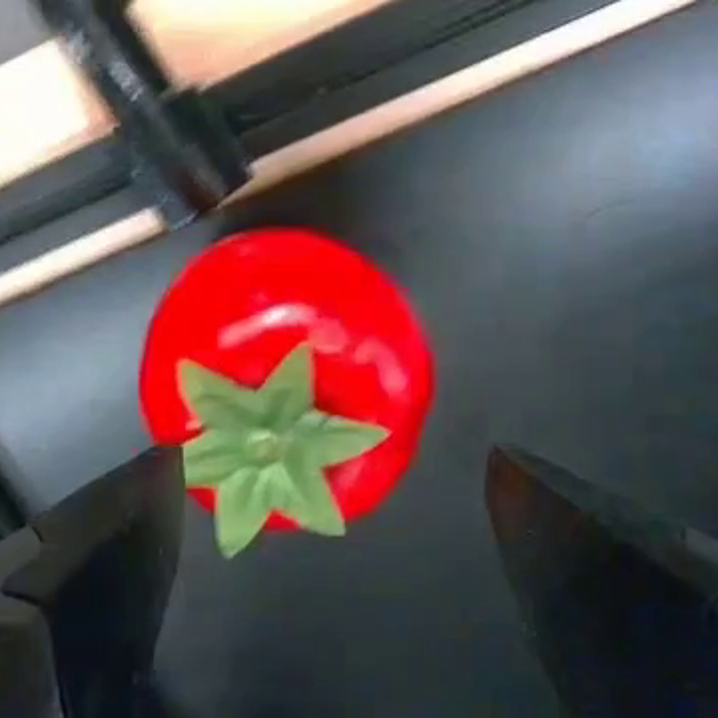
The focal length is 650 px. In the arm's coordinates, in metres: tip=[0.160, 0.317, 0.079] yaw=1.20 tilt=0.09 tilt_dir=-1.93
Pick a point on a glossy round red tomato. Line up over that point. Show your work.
Glossy round red tomato: at (286, 389)
Going straight down, the gripper lands at: (346, 447)
Offset right in the picture ≈ -0.011 m
Offset up in the picture ≈ 0.010 m
Picture right, in the arm's axes = (cos(yaw), sin(yaw)) = (cos(1.20), sin(1.20)) = (0.362, 0.932)
Picture up, in the arm's axes = (-sin(yaw), cos(yaw)) = (-0.932, 0.362)
Move = offset right · picture right + offset up · picture up = -0.011 · (0.362, 0.932) + 0.010 · (-0.932, 0.362) = (-0.013, -0.007) m
Target = tip + move = (0.160, 0.317) + (-0.013, -0.007) = (0.147, 0.310) m
Distance to move = √((-0.013)² + (-0.007)²) = 0.015 m
Lined up before the move (within 0.02 m)? 0.015 < 0.02, so yes
